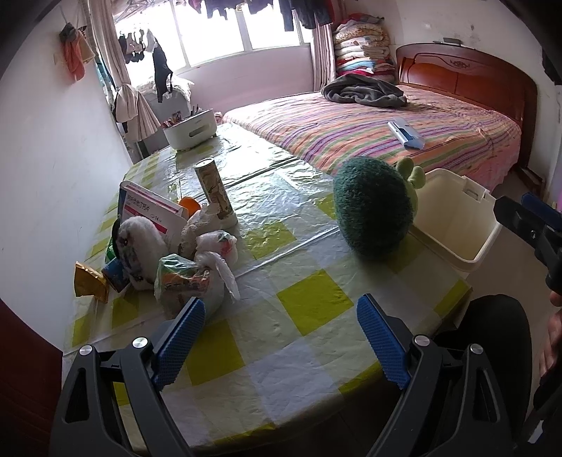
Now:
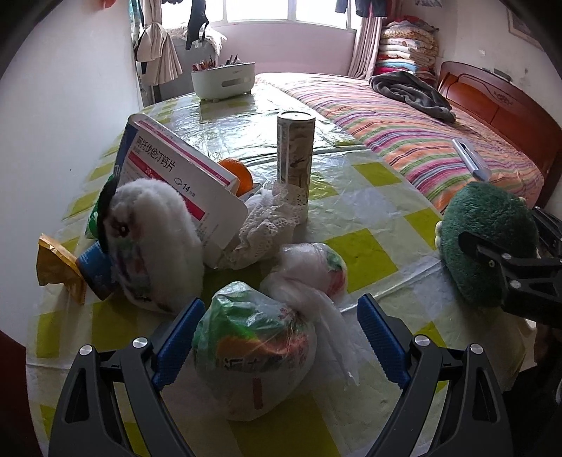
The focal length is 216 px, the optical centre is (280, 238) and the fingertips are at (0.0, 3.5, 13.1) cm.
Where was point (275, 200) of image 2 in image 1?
[200, 214]
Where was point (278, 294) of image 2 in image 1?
[196, 260]
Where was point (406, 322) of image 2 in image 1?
[297, 272]
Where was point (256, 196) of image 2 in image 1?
[194, 214]
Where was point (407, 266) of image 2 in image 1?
[305, 236]
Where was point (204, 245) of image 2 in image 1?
[169, 246]
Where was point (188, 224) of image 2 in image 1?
[156, 235]
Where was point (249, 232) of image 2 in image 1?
[184, 233]
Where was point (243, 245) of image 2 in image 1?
[185, 241]
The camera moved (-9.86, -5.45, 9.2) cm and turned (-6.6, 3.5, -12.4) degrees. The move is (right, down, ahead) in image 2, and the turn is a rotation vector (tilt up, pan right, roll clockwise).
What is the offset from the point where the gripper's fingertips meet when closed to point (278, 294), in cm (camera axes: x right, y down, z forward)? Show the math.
In image 1: (196, 260)
Lens distortion: too large to triangulate
Depth by eye ≈ 11.8 cm
Right of the camera = (x − centre x) × depth ÷ focal length = (278 − 280) × 11.8 ÷ 216 = -0.1 cm
Down from the camera = (y − centre y) × depth ÷ focal length = (294 − 238) × 11.8 ÷ 216 = 3.1 cm
From the fingertips = (right, down, depth) − fingertips = (-0.1, 3.1, 11.8) − (0.0, 3.5, 13.1) = (-0.1, -0.4, -1.3) cm
Would closing now pinch that exact spot? yes
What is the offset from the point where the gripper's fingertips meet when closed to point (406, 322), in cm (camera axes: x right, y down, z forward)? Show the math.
In image 1: (297, 272)
Lens distortion: too large to triangulate
Depth by eye ≈ 13.8 cm
Right of the camera ≈ 9.8 cm
Down from the camera ≈ 6.5 cm
From the fingertips = (right, down, depth) − fingertips = (9.8, 6.5, 13.8) − (0.0, 3.5, 13.1) = (9.8, 3.0, 0.7) cm
Would closing now pinch that exact spot? no
